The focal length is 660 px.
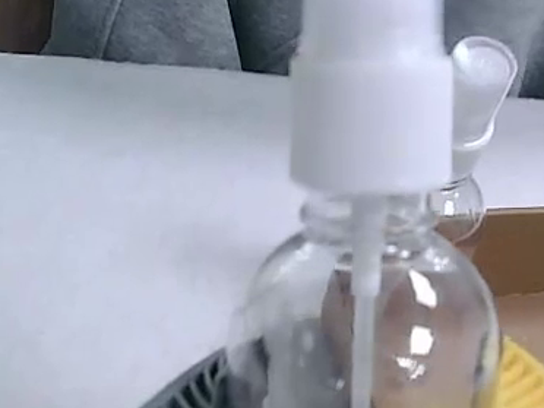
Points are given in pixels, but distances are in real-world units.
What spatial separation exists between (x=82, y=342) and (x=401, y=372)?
8.81 inches

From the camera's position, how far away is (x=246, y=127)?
0.412m

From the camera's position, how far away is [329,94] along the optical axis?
0.275ft

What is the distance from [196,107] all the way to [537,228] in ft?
0.754

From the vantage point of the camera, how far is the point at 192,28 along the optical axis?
42.7cm

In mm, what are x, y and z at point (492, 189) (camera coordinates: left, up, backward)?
(-128, 9, -374)

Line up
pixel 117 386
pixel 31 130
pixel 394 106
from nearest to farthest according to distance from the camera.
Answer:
pixel 394 106 → pixel 117 386 → pixel 31 130

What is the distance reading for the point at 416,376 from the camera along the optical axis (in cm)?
8.8

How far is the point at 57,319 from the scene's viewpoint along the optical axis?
296 mm

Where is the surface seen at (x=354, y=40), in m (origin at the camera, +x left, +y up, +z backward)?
(-0.010, 0.020, -0.082)

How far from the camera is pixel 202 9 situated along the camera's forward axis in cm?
41.8

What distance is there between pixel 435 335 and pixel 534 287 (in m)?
0.244

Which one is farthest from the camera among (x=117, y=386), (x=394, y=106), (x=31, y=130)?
(x=31, y=130)

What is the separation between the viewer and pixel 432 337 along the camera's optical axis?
8.9 cm

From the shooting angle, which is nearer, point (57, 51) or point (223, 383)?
point (223, 383)

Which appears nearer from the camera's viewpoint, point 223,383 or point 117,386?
point 223,383

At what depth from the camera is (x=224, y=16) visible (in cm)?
42.4

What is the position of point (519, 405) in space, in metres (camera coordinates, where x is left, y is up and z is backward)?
(-0.038, -0.031, -0.097)

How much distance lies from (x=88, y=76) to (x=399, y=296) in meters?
0.398

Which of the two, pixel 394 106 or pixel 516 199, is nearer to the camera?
pixel 394 106

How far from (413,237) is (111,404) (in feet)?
0.674

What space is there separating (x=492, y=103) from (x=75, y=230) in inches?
8.99

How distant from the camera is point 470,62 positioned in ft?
0.573
